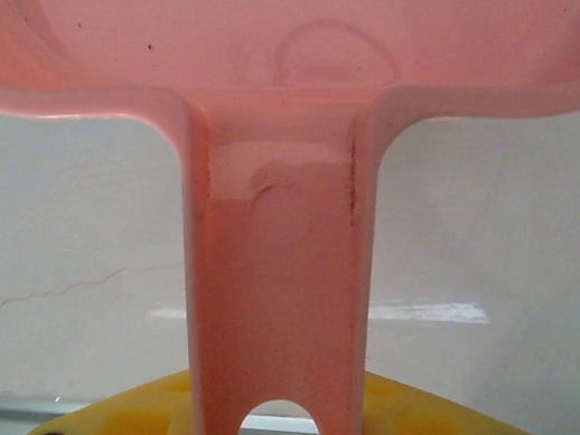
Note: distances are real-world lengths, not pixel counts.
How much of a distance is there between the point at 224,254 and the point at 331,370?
0.075 ft

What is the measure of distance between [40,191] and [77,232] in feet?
0.105

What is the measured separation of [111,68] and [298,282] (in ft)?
0.207

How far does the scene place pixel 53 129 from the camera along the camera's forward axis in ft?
0.789

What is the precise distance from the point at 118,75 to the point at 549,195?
18.2 cm

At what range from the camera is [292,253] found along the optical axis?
0.200ft

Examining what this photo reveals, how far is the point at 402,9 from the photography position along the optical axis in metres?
0.092

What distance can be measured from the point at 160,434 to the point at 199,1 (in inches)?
3.27

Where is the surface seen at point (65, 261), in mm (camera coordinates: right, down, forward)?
(-132, 26, 252)

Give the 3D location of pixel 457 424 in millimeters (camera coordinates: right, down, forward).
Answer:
(27, 34, 71)

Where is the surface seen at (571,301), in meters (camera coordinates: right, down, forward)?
(0.126, 0.038, 0.198)

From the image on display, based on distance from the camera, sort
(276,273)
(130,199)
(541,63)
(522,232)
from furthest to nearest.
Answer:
(130,199)
(522,232)
(541,63)
(276,273)

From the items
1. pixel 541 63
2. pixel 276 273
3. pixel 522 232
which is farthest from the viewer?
pixel 522 232

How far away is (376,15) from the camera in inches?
3.64

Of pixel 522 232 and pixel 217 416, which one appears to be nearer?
pixel 217 416

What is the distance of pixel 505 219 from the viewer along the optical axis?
199 mm

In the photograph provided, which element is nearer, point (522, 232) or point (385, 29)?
point (385, 29)

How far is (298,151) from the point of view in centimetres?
6.0

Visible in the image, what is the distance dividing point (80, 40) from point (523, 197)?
0.183 meters

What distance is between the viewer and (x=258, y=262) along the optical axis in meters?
0.061

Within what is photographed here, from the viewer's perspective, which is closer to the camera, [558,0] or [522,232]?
[558,0]

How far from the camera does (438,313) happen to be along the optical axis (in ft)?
0.694

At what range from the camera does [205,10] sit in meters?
0.091
